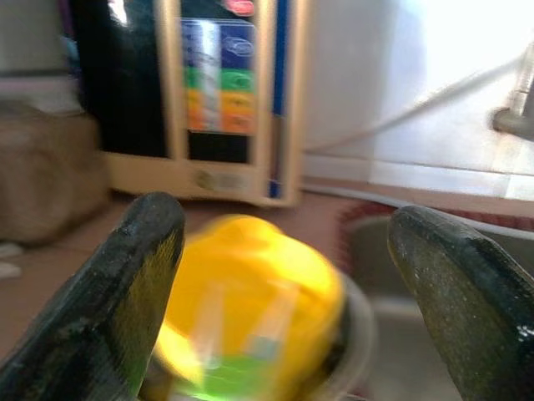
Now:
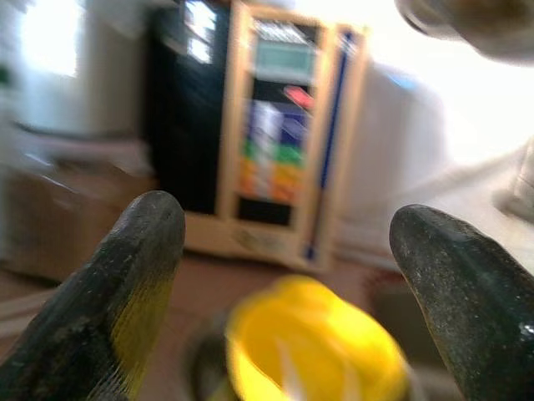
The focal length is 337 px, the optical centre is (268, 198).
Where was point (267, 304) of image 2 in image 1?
[201, 243]
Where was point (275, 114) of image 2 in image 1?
[213, 29]
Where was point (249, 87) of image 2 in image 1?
[181, 2]
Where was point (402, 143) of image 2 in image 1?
[381, 60]
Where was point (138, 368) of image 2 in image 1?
on the gripper
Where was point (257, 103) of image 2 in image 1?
[192, 21]
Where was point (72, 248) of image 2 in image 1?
[1, 200]
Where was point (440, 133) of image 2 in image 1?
[424, 44]
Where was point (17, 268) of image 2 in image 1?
out of view
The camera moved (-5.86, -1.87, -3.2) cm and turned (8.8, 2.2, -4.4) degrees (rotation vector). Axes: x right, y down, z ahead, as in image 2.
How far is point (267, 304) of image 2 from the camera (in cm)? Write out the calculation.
In image 1: (201, 243)
Lens distortion: small
With the camera's turn undone = (201, 243) rotated by (-8.8, -2.2, 4.4) degrees = (180, 292)
Shift in x = 180 - 267 = -87 px
Pixels from centre = 180 - 268 = -88 px
Depth = (focal length × move right - pixels from centre × move ahead) / shift = (337 × (-5.86) - (-88) × (-3.2)) / (-87) = (-1974.82 - 281.6) / (-87) = -2256.42 / (-87) = 25.9 cm
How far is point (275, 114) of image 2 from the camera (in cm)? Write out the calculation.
In image 1: (213, 29)
Lens distortion: small
With the camera's turn undone = (213, 29) rotated by (-8.8, -2.2, 4.4) degrees = (214, 85)
Shift in x = 214 - 275 = -61 px
Pixels from centre = 214 - 268 = -54 px
Depth = (focal length × move right - pixels from centre × move ahead) / shift = (337 × (-5.86) - (-54) × (-3.2)) / (-61) = (-1974.82 - 172.8) / (-61) = -2147.62 / (-61) = 35.2 cm
